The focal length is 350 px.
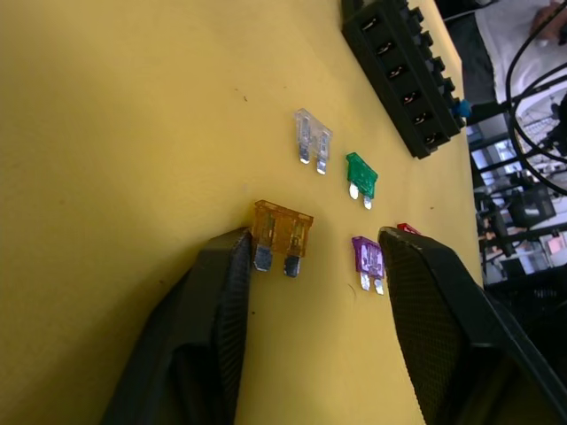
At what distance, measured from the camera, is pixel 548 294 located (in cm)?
31.5

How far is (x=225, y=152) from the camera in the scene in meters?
0.10

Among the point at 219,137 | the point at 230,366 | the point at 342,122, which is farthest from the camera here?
the point at 342,122

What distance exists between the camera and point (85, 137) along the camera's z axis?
2.67 inches

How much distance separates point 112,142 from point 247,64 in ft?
0.19

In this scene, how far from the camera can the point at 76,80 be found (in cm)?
7.0

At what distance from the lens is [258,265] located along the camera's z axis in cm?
8.7

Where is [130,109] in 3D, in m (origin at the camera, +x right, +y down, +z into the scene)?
(-0.033, -0.022, 0.077)

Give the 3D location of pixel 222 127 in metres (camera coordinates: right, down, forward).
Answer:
(-0.016, -0.022, 0.097)

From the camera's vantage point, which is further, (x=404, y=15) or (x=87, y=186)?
(x=404, y=15)

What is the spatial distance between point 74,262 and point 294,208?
64 mm

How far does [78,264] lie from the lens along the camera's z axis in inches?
2.43

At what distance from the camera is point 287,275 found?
9.7cm

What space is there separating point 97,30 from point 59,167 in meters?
0.03

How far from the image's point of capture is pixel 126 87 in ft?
0.25

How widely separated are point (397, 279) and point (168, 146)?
0.06m

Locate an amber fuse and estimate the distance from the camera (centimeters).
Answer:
[281, 234], 9.4 centimeters

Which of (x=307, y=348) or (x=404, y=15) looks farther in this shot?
(x=404, y=15)
